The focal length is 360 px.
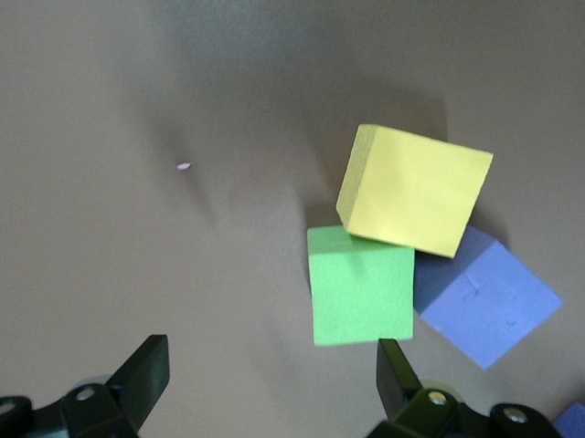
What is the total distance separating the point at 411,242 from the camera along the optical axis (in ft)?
0.657

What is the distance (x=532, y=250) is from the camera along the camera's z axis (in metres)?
0.260

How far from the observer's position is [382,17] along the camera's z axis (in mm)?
222

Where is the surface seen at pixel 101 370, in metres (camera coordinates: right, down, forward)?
(-0.162, 0.123, 0.293)

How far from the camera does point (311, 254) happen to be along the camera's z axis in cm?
20.7

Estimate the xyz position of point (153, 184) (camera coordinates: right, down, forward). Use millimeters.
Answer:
(-102, -27, 252)

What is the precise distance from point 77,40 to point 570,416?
46.4 centimetres

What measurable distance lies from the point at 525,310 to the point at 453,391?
121mm

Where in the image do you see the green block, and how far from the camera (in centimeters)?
(360, 284), 20.8 centimeters

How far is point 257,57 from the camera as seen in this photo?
0.753 feet

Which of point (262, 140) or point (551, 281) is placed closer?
point (262, 140)

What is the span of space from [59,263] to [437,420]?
281 mm

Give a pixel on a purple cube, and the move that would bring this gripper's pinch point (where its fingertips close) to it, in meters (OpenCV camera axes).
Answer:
[485, 297], offset (0.123, -0.018, 0.043)

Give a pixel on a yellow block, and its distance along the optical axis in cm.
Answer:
(417, 187), 19.2 cm

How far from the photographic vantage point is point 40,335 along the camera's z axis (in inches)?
11.24

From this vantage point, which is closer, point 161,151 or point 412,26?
point 412,26

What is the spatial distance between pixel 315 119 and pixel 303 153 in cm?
2.5

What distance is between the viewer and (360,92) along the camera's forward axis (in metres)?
0.234

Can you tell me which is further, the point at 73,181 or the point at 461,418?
the point at 73,181

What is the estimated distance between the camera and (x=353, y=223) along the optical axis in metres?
0.198
